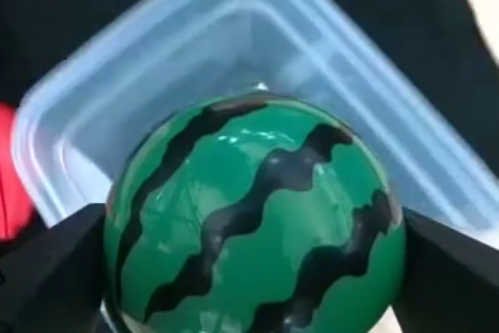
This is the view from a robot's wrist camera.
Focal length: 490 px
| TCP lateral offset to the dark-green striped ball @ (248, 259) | 4mm left |
